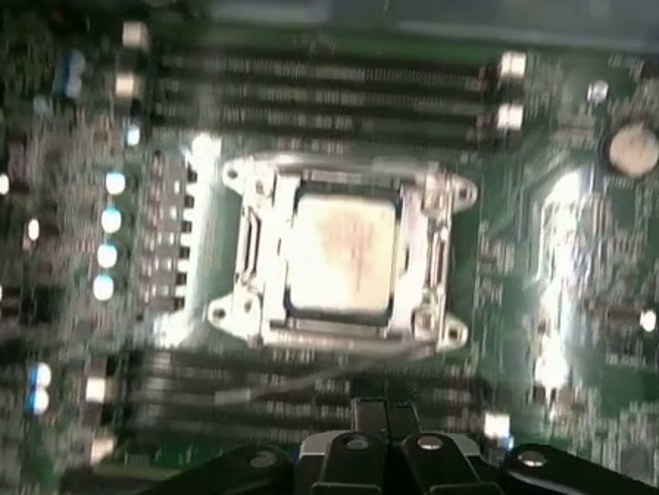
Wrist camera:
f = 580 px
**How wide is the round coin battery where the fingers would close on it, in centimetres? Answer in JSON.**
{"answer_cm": 2.2}

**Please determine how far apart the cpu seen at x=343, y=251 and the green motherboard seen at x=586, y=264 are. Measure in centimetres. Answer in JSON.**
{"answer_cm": 10.0}

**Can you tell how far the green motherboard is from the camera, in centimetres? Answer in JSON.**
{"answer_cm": 23.8}

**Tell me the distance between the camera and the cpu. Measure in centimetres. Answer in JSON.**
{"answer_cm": 23.0}

